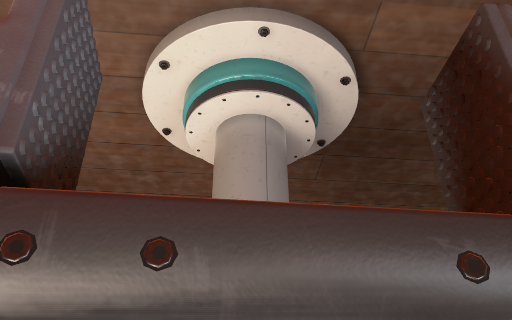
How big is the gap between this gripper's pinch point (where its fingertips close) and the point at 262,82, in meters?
0.949

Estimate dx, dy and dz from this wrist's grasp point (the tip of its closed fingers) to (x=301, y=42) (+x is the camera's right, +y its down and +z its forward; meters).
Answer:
(0.094, -0.225, 0.932)

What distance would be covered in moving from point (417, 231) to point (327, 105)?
117.9 cm

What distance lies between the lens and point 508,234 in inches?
2.82

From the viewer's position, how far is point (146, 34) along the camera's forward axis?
109.8 cm

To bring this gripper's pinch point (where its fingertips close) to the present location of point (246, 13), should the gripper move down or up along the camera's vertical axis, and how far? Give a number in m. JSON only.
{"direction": "up", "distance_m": 0.278}

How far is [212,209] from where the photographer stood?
68 mm

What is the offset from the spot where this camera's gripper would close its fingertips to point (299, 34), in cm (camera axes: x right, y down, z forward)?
(8.8, -23.8, 91.4)

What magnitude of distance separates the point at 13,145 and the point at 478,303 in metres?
0.073

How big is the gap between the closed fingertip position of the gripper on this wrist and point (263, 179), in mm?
888

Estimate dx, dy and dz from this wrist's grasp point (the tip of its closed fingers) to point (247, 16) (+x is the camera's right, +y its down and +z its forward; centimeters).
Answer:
(-2.3, -27.0, 89.2)

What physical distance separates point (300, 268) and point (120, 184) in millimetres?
1619

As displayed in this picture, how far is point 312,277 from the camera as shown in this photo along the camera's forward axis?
6.4 centimetres

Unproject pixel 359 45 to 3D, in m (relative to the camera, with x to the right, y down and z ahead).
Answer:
(0.240, -0.265, 1.128)

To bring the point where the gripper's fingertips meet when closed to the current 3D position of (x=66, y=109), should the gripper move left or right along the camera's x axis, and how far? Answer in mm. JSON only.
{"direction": "left", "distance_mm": 46}

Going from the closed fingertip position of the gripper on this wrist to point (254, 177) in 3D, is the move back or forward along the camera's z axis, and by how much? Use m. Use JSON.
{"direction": "forward", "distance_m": 0.883}

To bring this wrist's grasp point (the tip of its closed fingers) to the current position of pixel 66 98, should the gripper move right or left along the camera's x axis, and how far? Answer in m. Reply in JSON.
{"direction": "left", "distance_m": 0.045}

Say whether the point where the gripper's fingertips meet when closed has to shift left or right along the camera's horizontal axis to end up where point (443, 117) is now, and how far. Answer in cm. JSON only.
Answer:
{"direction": "right", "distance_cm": 4.6}

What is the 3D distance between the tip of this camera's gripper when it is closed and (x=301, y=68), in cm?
101.7

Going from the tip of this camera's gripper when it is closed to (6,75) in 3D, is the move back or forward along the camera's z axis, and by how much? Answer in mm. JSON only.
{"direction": "back", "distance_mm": 42}
